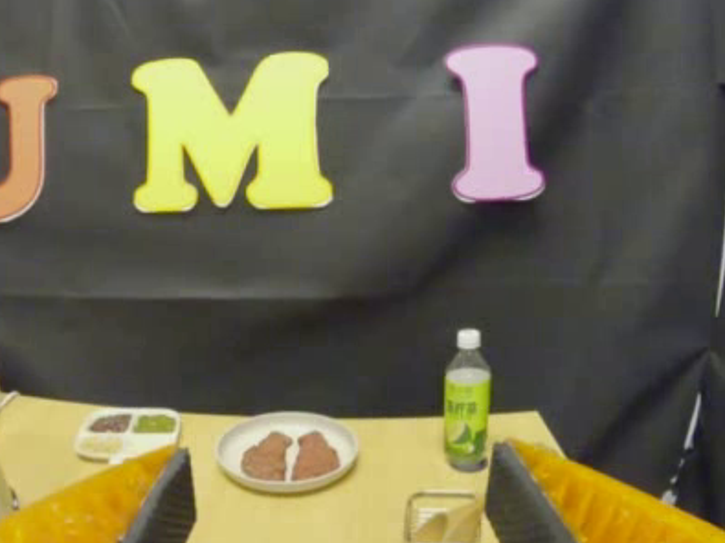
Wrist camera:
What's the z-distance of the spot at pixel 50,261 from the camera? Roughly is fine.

Around 99 cm.

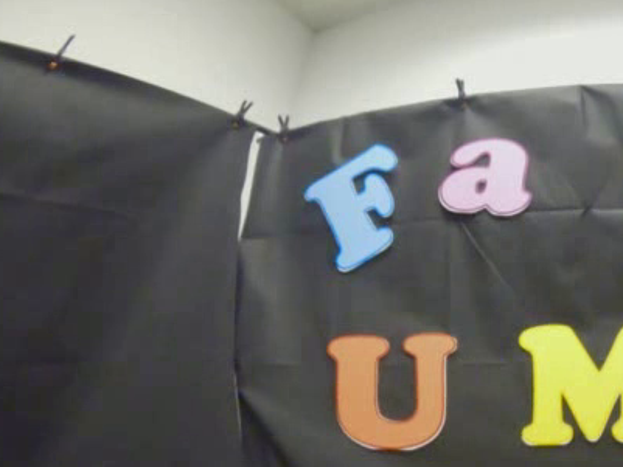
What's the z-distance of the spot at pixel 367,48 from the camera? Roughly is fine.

Around 230 cm.

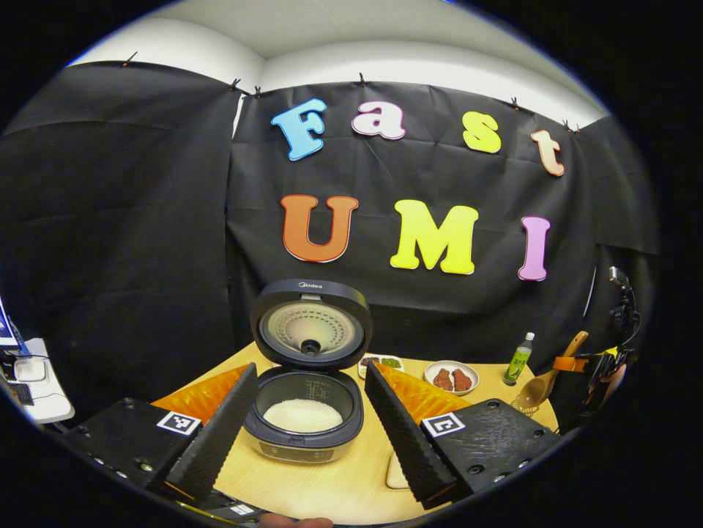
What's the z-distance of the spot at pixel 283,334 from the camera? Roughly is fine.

Around 41 cm.

